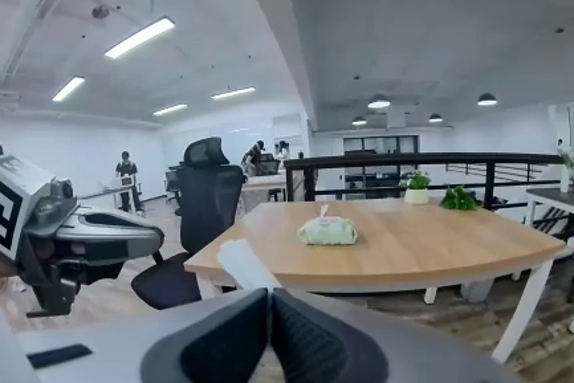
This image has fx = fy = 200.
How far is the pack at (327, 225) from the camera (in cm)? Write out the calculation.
Physical span ≈ 15.1 cm
Edges: (302, 225), (354, 225)
Span in the image = 354 − 302 = 52 px
Distance from the camera = focal length × physical span ÷ span in the image = 200 × 15.1 ÷ 52 = 58.1 cm
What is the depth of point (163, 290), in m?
0.881
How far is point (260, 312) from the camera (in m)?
0.097
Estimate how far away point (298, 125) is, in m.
5.510
